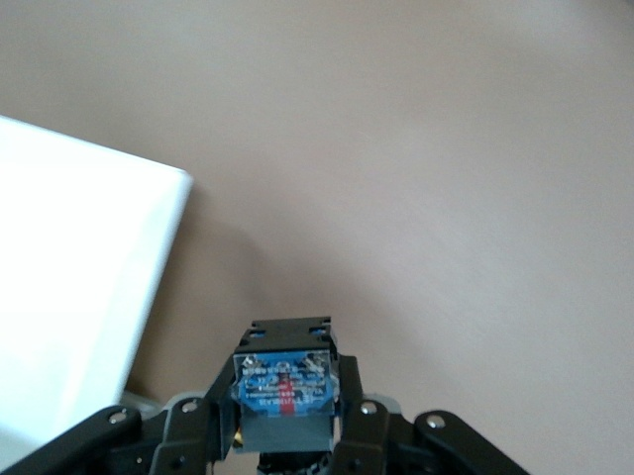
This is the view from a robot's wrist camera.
Of the point at 234,122 and the point at 146,168, the one farther from the camera is the point at 234,122.
Looking through the camera, the point at 108,234 is about 321 millimeters away.
The distance from the point at 108,234 to the point at 582,292 is 403 millimeters.
Measured from the camera, the point at 43,169 is 333 millimeters away.
From the viewpoint of this photo, the point at 310,22 is 366 millimeters away.
The point at 461,259 lies at roughly 337 millimeters from the camera.
The z-distance from the camera to the point at 582,292 is 320 millimeters.
